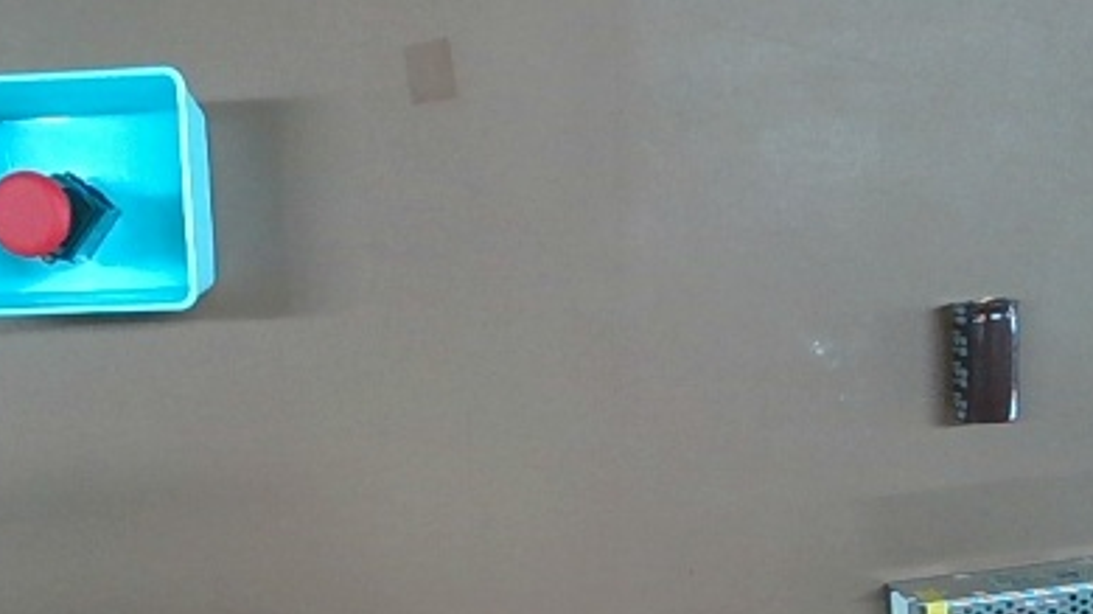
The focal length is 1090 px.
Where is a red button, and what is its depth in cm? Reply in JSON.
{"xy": [29, 206], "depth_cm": 49.3}
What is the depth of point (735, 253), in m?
0.559
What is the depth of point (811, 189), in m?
0.552
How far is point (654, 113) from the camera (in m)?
0.549
